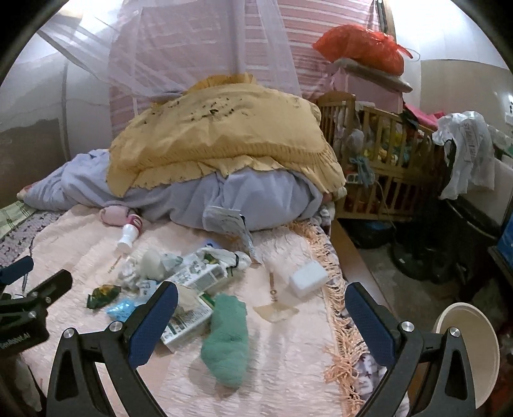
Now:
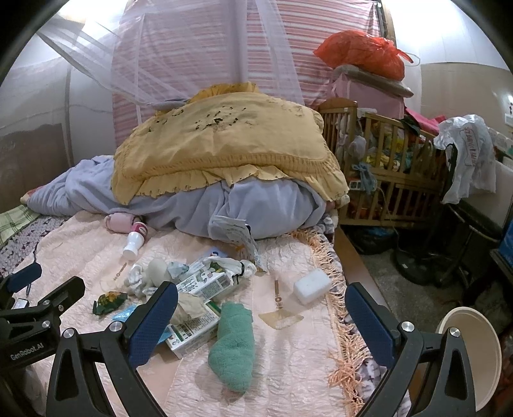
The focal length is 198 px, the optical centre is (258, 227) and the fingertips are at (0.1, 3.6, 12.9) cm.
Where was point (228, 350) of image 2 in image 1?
[222, 344]
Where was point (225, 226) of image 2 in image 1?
[219, 217]
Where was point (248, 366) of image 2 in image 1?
[241, 361]
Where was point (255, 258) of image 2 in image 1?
[250, 249]
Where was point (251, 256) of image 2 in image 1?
[246, 248]
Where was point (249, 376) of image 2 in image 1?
[242, 370]
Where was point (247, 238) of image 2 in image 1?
[242, 228]
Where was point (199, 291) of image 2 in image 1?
[192, 283]
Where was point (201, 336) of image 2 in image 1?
[194, 329]
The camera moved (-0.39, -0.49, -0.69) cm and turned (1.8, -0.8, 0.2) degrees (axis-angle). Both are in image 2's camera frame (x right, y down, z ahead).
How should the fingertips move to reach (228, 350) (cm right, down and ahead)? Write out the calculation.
In image 1: (222, 344)
Lens distortion: too large to triangulate
Depth ~ 20.4 cm
Right of the camera ~ -3.5 cm
Down from the camera ~ 14.9 cm
Offset = (right, down, depth) - fingertips = (-3.5, 14.9, 20.4) - (0.1, 3.6, 12.9) = (-3.6, 11.3, 7.5) cm
Would closing now pinch that exact spot? no
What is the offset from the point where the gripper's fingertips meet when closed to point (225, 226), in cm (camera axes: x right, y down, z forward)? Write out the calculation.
In image 1: (219, 217)
Lens distortion: small
Corrected for the turn = (219, 217) rotated by (-1.8, 0.8, -0.2) degrees = (222, 223)
Disparity in x = 222 - 225 = -3 px, too small to triangulate
Depth ~ 36.0 cm
Right of the camera = (x - centre x) * depth / focal length = (225 - 258) * 36.0 / 198 = -6.0 cm
Down from the camera = (y - centre y) * depth / focal length = (226 - 227) * 36.0 / 198 = -0.2 cm
Offset = (right, down, depth) - fingertips = (-6.0, -0.2, 36.0) - (0.1, 3.6, 12.9) = (-6.1, -3.8, 23.1) cm
Would closing now pinch that exact spot? no
